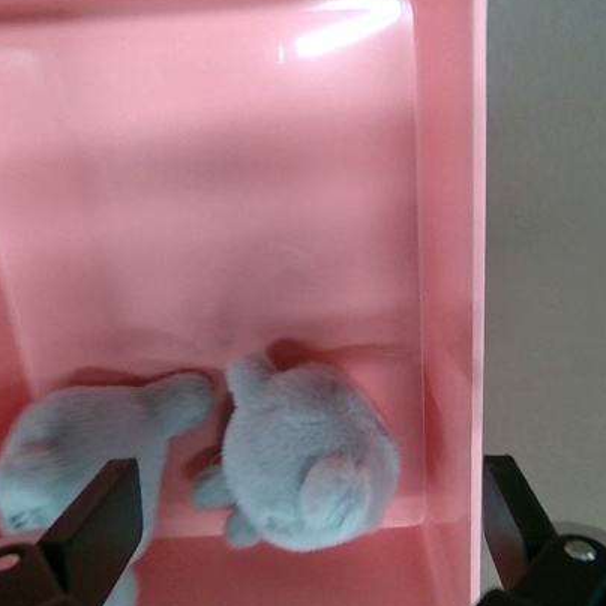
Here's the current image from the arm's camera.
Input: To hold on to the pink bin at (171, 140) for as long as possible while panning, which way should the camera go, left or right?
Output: left
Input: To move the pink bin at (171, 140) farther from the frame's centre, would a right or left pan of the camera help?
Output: right
